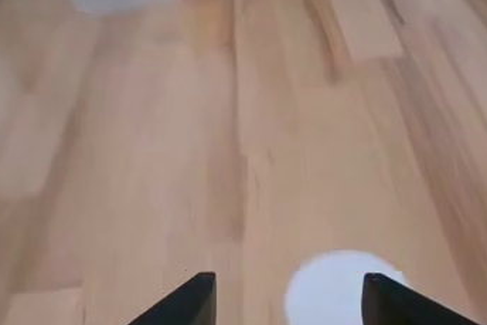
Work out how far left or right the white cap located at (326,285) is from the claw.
From here, 16 millimeters right.

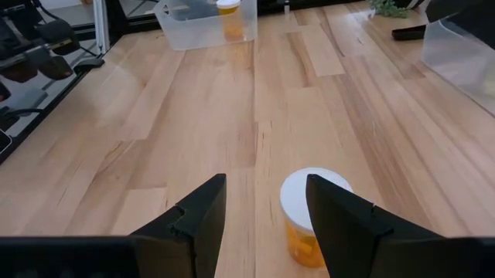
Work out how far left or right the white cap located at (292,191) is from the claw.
From here, 19 millimeters right.

